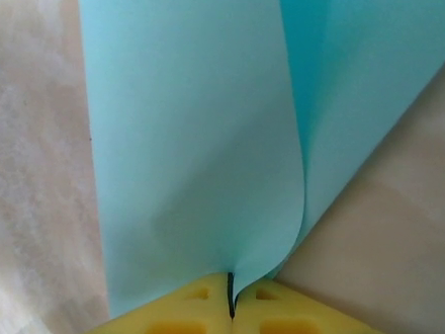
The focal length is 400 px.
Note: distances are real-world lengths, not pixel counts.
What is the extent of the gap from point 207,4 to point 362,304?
0.065 meters

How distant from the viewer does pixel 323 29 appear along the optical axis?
0.063m

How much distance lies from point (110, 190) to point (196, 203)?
38 mm

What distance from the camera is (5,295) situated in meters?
0.242

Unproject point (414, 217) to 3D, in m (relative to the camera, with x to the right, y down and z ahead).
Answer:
(0.031, 0.008, 0.063)

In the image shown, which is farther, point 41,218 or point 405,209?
point 41,218

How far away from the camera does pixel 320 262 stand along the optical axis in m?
0.079

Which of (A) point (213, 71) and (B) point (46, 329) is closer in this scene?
(A) point (213, 71)

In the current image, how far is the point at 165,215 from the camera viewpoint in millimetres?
103

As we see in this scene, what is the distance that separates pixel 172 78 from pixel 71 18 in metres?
0.042

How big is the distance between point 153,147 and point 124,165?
0.016 metres

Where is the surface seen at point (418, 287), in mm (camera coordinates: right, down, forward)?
(33, 20, 67)

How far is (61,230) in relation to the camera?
158 mm

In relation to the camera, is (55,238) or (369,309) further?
(55,238)

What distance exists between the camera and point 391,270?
0.227ft

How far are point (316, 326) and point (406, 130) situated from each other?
1.44 inches

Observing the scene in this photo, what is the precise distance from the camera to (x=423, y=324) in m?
0.069

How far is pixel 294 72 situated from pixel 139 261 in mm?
76

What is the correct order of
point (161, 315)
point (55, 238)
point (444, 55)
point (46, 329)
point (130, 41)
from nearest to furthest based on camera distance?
1. point (444, 55)
2. point (161, 315)
3. point (130, 41)
4. point (55, 238)
5. point (46, 329)

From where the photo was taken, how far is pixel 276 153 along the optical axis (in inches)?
3.01

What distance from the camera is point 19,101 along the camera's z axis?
147 mm

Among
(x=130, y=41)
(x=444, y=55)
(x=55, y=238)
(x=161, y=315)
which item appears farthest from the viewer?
(x=55, y=238)

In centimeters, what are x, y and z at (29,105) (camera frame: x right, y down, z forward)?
(-6.9, -2.2, 14.2)
